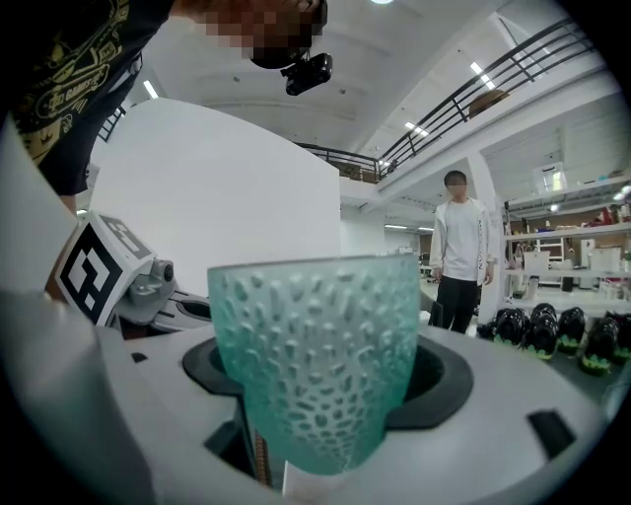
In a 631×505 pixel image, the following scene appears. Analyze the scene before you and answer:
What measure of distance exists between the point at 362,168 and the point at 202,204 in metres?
3.99

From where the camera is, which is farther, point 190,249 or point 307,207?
point 307,207

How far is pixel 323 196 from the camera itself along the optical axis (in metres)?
1.62

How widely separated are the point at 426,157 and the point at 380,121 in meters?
2.62

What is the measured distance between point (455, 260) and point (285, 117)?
652.9cm

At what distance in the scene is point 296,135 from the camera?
536.1 centimetres

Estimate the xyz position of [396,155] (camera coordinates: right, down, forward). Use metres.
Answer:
(2.047, -2.452, 3.217)

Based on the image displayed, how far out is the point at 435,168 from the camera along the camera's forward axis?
6.153ft

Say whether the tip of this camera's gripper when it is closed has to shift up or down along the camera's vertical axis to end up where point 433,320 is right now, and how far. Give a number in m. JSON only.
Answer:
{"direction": "down", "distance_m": 0.460}

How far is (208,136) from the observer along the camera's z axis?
3.300 ft

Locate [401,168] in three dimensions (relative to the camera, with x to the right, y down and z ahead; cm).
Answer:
(169.7, -165.3, 256.0)

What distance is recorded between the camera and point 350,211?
476.2 cm

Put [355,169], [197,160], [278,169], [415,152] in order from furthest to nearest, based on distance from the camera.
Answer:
[355,169], [415,152], [278,169], [197,160]

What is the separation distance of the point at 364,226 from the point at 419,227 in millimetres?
2806

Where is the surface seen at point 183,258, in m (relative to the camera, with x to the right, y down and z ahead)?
(-1.132, 0.079, 1.002)

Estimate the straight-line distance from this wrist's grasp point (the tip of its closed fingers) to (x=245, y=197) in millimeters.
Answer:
1419

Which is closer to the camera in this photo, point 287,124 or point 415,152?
point 415,152

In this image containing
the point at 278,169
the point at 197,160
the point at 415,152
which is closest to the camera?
the point at 197,160

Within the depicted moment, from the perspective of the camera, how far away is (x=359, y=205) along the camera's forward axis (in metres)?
4.53

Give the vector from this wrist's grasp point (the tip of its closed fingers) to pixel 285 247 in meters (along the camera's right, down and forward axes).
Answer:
(-0.311, -0.078, 1.321)

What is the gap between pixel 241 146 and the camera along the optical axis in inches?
46.56

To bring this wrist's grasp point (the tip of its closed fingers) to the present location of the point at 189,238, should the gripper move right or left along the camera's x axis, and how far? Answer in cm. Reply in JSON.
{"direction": "left", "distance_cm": 107.5}

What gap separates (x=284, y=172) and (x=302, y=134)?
5.62 m

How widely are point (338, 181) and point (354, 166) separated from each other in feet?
8.66

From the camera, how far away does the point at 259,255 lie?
132.9cm

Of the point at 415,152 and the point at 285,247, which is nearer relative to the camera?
the point at 285,247

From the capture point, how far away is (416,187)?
8.852 ft
